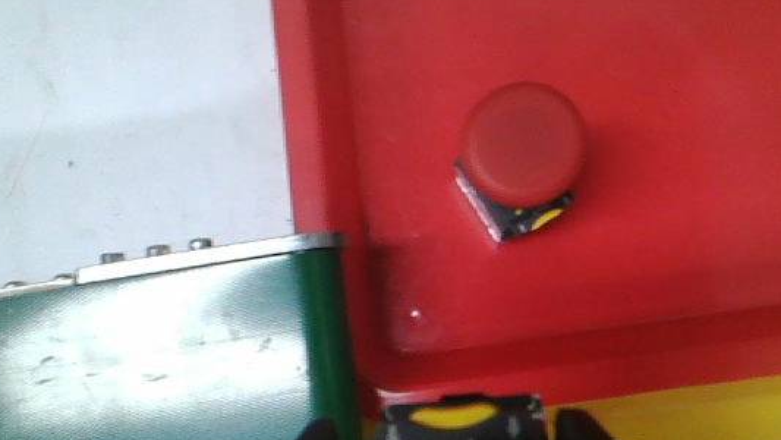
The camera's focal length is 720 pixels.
The width of the red button near <522, 159> is 0.04 meters.
The depth of the red tray is 0.29 meters.
